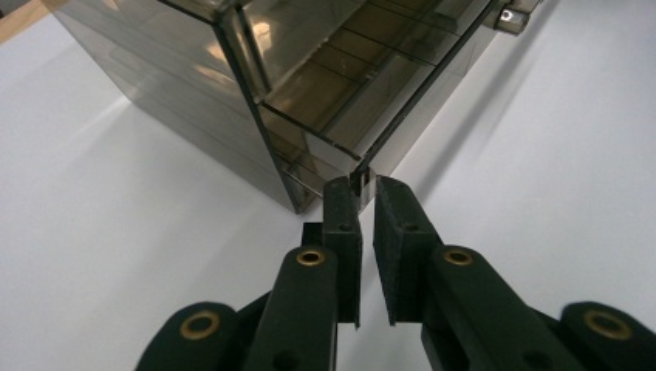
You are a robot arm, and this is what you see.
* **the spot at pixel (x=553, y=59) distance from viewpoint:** 0.268 metres.
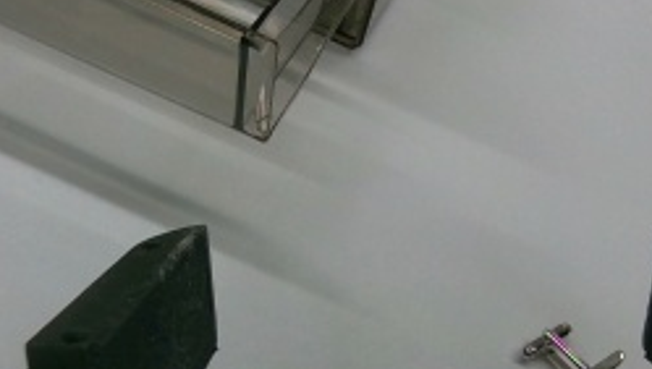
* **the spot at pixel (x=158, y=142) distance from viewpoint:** 0.162 metres.
